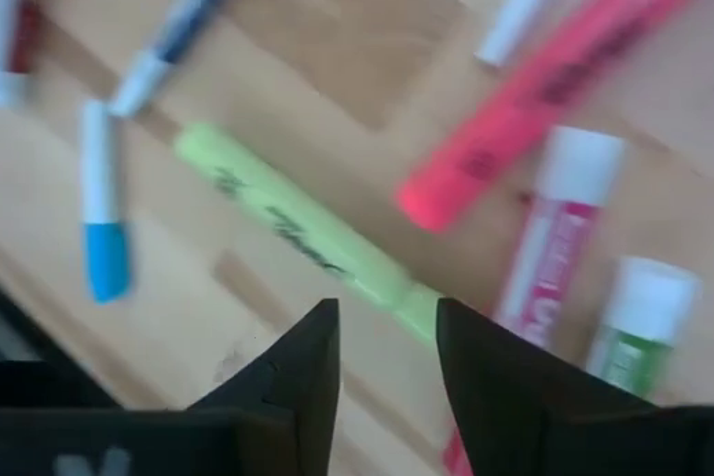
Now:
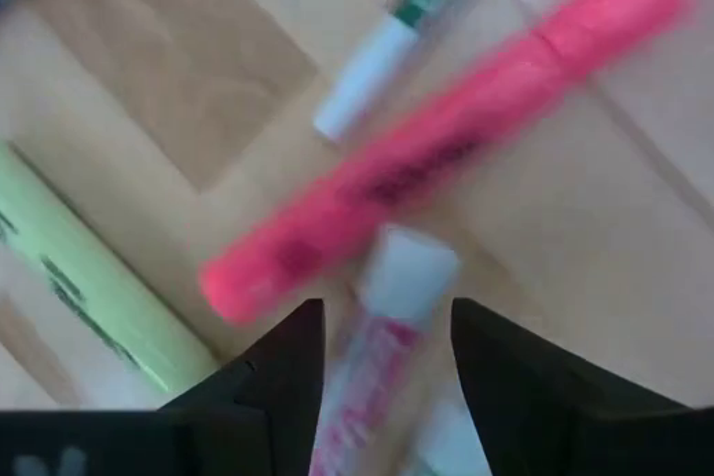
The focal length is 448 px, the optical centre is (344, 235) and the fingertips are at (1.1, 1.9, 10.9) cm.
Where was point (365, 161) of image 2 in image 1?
[534, 70]
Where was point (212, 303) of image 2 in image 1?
[411, 218]
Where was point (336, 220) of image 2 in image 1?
[517, 126]
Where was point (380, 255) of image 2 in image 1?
[554, 151]
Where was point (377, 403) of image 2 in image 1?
[563, 277]
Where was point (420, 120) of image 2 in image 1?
[578, 26]
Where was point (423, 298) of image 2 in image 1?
[598, 179]
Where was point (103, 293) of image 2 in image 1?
[316, 226]
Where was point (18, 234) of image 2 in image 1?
[247, 192]
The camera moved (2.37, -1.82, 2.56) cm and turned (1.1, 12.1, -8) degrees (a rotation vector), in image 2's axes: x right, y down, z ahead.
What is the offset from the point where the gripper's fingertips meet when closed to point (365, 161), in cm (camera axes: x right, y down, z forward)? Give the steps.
Same point in image 1: (534, 70)
Lens distortion: small
Corrected for the turn = (534, 70) rotated by (-1.1, -12.1, 8) degrees = (448, 110)
Shift in x = 448 - 365 = 83 px
Pixels from centre = 448 - 344 = 104 px
Depth = (focal length · move right - pixels from centre · move ahead) / shift = (448 · 2.37 - 104 · 2.56) / 83 = (1061.76 - 266.24) / 83 = 795.52 / 83 = 9.6 cm
Right of the camera = (x - centre x) · depth / focal length = (365 - 344) · 9.6 / 448 = 0.5 cm
Down from the camera = (y - centre y) · depth / focal length = (161 - 235) · 9.6 / 448 = -1.6 cm
From the fingertips = (right, down, depth) - fingertips = (0.5, -1.6, 9.6) - (1.1, 1.9, 10.9) = (-0.6, -3.5, -1.3) cm
Is that point where the fingertips would close? no
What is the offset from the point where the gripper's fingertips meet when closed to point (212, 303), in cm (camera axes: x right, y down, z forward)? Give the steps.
Same point in image 1: (411, 218)
Lens distortion: small
Corrected for the turn = (411, 218) rotated by (-1.1, -12.1, 8) degrees = (317, 230)
Shift in x = 317 - 212 = 105 px
Pixels from centre = 317 - 344 = -27 px
Depth = (focal length · move right - pixels from centre · move ahead) / shift = (448 · 2.37 - (-27) · 2.56) / 105 = (1061.76 - (-69.12)) / 105 = 1130.88 / 105 = 10.8 cm
Right of the camera = (x - centre x) · depth / focal length = (212 - 344) · 10.8 / 448 = -3.2 cm
Down from the camera = (y - centre y) · depth / focal length = (303 - 235) · 10.8 / 448 = 1.6 cm
From the fingertips = (right, down, depth) - fingertips = (-3.2, 1.6, 10.8) - (1.1, 1.9, 10.9) = (-4.3, -0.3, -0.1) cm
Is that point where the fingertips would close? maybe
